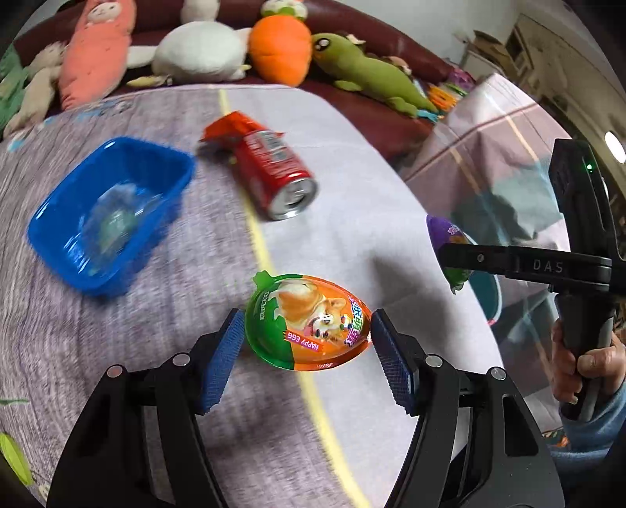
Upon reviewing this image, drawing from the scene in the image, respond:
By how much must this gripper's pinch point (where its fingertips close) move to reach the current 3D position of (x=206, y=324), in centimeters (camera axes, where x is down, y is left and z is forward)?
(1.8, 7.4, 3.2)

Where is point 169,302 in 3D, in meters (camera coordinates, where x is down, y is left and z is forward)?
(0.037, 0.106, 0.163)

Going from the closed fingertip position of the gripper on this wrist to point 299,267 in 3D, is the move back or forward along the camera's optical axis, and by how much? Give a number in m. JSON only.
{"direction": "forward", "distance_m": 0.086}

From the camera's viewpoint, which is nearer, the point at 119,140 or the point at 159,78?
the point at 119,140

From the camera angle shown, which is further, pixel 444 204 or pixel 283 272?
pixel 444 204

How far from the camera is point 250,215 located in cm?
23.5

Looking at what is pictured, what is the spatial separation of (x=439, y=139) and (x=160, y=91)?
2.132ft

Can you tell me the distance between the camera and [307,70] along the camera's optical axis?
715 mm

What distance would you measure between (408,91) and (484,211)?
2.028 feet

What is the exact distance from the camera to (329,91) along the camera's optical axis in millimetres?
746

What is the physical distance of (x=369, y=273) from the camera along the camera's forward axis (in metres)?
0.24

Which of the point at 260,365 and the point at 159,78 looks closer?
the point at 260,365

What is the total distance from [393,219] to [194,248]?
0.786 feet

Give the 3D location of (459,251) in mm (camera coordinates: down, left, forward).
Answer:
(-2, -114, 154)

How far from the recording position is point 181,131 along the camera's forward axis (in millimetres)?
280

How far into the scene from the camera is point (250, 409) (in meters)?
0.14

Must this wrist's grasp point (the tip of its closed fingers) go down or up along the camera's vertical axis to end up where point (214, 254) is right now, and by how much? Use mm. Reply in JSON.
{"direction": "up", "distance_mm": 35}

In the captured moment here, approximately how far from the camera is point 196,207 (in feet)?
0.72

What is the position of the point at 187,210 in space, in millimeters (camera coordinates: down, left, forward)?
(-44, 118, 214)

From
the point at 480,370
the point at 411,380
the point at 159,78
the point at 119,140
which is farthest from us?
the point at 159,78

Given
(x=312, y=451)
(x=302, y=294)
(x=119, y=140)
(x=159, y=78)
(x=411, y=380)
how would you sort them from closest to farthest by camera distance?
(x=411, y=380), (x=302, y=294), (x=312, y=451), (x=119, y=140), (x=159, y=78)

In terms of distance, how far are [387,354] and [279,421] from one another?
10.6cm

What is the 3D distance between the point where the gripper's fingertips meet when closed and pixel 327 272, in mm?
95

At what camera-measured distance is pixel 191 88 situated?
36.1 centimetres

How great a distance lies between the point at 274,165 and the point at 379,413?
24.0 centimetres

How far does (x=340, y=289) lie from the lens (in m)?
0.12

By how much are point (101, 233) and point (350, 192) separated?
0.28 meters
